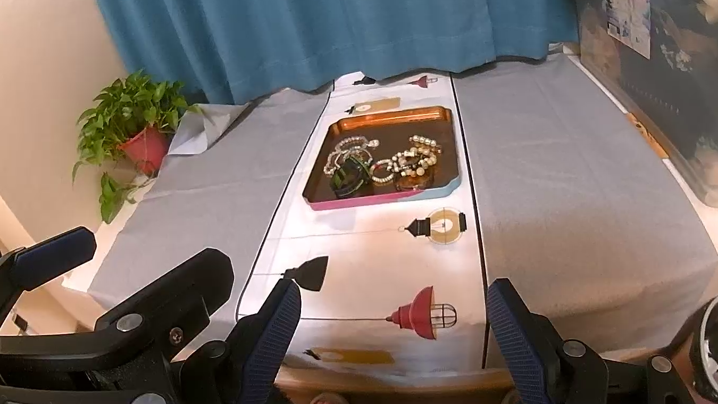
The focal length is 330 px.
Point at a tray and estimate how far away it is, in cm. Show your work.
Position in the image: (391, 129)
Opposite edges: (313, 165), (456, 149)
Apparent size = √((456 − 313)² + (165 − 149)²) = 144 px
True size ≈ 25.5 cm
Distance from the camera = focal length × true size / apparent size = 330 × 25.5 / 144 = 58.4 cm
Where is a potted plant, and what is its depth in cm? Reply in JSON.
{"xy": [134, 112], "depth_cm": 65.3}
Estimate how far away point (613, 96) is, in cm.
55.7
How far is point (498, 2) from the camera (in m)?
0.640
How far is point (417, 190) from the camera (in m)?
0.472
